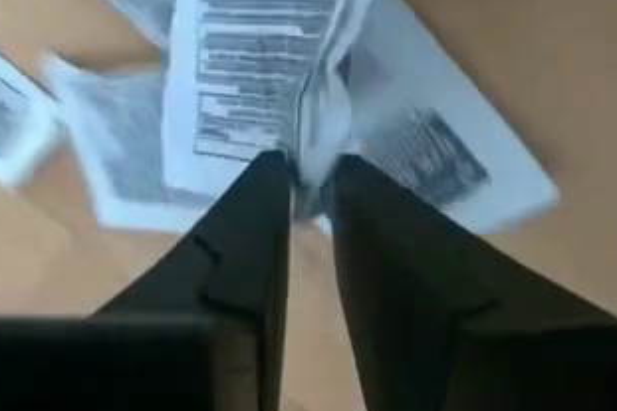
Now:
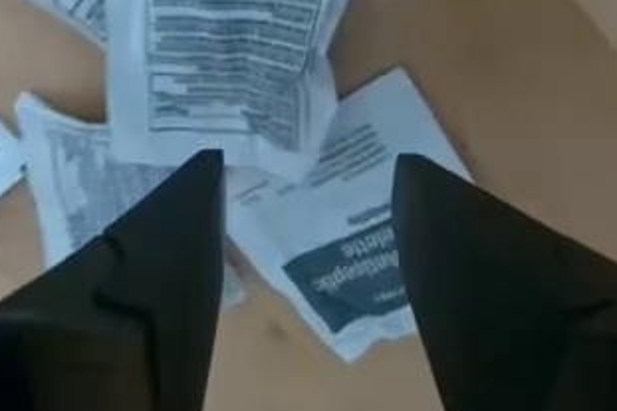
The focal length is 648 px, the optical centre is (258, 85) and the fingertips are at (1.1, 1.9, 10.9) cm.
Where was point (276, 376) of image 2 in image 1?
[317, 300]
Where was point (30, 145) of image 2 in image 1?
[66, 106]
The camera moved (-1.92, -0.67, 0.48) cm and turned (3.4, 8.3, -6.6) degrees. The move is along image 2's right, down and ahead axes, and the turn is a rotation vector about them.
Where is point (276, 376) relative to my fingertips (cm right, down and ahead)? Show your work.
Same point in image 1: (317, 300)
Lens distortion: small
Corrected for the turn = (317, 300) rotated by (-3.4, -8.3, 6.6) degrees = (195, 344)
Parallax in x = 195 - 276 = -81 px
Pixels from centre = 195 - 258 = -63 px
Depth = (focal length * move right - pixels from centre * move ahead) / parallax = (648 * (-1.92) - (-63) * 0.48) / (-81) = (-1244.16 - (-30.24)) / (-81) = -1213.92 / (-81) = 15.0 cm
Right of the camera = (x - centre x) * depth / focal length = (276 - 258) * 15.0 / 648 = 0.4 cm
Down from the camera = (y - centre y) * depth / focal length = (376 - 85) * 15.0 / 648 = 6.7 cm
From the fingertips = (right, down, depth) - fingertips = (0.4, 6.7, 15.0) - (1.1, 1.9, 10.9) = (-0.7, 4.8, 4.1) cm
Between the fingers? no
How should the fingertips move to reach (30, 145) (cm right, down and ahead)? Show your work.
Same point in image 1: (66, 106)
Lens distortion: small
Corrected for the turn = (66, 106) rotated by (-3.4, -8.3, 6.6) degrees = (-46, 118)
Parallax in x = -46 - 30 = -76 px
Pixels from centre = -46 - 258 = -304 px
Depth = (focal length * move right - pixels from centre * move ahead) / parallax = (648 * (-1.92) - (-304) * 0.48) / (-76) = (-1244.16 - (-145.92)) / (-76) = -1098.24 / (-76) = 14.5 cm
Right of the camera = (x - centre x) * depth / focal length = (30 - 258) * 14.5 / 648 = -5.1 cm
Down from the camera = (y - centre y) * depth / focal length = (145 - 85) * 14.5 / 648 = 1.3 cm
From the fingertips = (right, down, depth) - fingertips = (-5.1, 1.3, 14.5) - (1.1, 1.9, 10.9) = (-6.2, -0.6, 3.6) cm
Between the fingers? no
